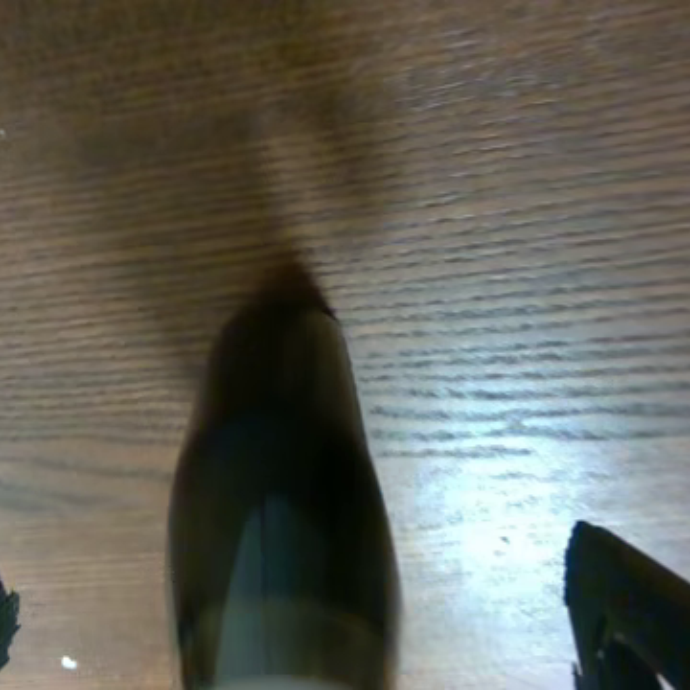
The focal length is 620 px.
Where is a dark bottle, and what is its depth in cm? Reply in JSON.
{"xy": [280, 547], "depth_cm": 7.6}
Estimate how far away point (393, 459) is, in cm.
16.0
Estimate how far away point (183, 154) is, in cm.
13.2
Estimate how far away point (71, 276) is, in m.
0.144
